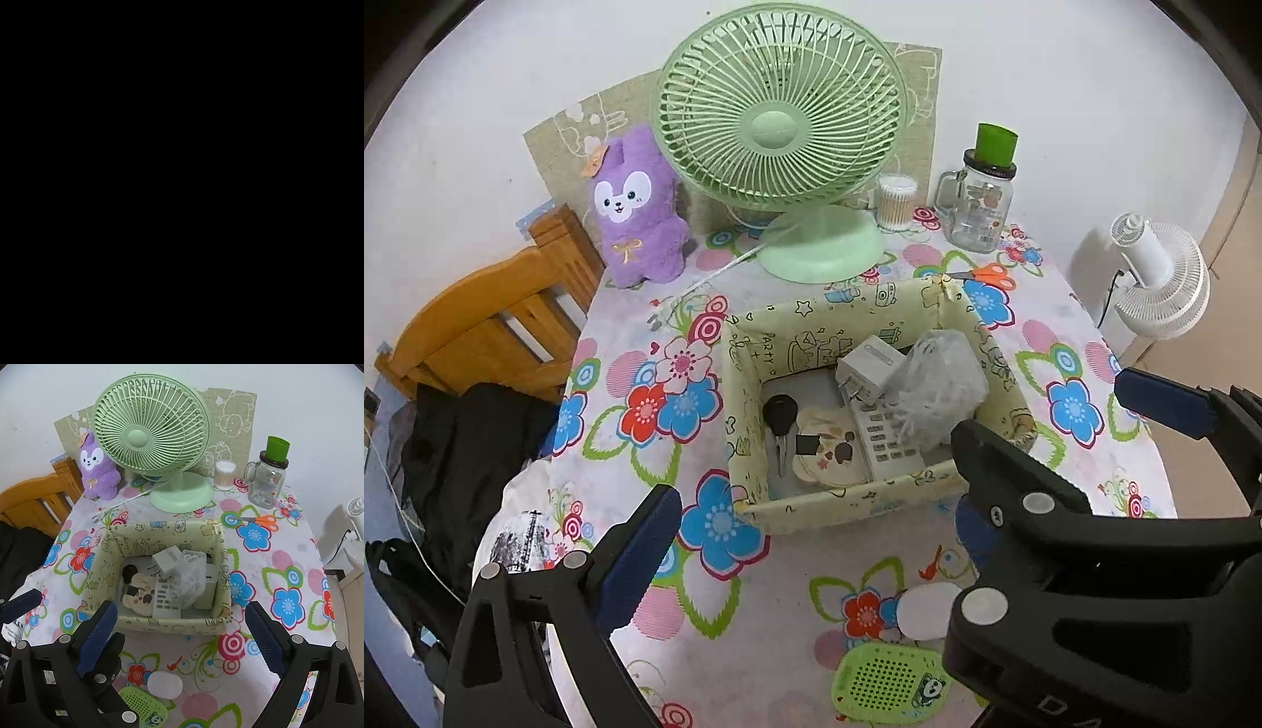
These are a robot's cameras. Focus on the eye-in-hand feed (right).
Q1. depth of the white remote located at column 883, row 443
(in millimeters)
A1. 262 mm

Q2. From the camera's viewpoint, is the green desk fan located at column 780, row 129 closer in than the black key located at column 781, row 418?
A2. Yes

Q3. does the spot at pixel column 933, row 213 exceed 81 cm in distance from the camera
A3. No

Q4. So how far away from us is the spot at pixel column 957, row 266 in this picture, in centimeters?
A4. 41.8 cm

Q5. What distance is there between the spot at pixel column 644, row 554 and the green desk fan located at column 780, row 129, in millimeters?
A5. 278 mm

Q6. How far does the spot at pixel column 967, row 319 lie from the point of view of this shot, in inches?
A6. 9.9 in

